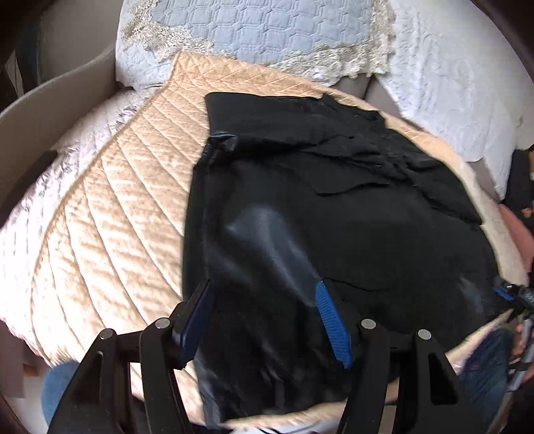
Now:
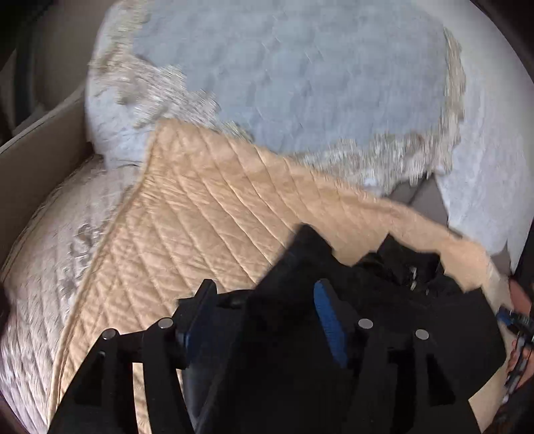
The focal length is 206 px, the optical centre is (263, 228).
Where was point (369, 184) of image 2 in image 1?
[317, 77]
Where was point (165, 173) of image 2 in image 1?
[183, 78]
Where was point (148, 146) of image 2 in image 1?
[172, 64]
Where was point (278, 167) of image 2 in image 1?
[252, 68]
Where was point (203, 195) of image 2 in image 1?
[207, 87]
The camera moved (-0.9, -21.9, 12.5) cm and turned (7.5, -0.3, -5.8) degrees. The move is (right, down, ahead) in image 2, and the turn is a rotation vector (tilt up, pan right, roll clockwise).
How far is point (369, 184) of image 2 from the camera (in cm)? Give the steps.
In image 1: (317, 77)
Lens distortion: too large to triangulate
Depth ≈ 30.1 cm
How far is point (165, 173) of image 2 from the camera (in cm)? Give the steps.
In image 1: (183, 78)
Lens distortion: too large to triangulate
Depth ≈ 24.7 cm
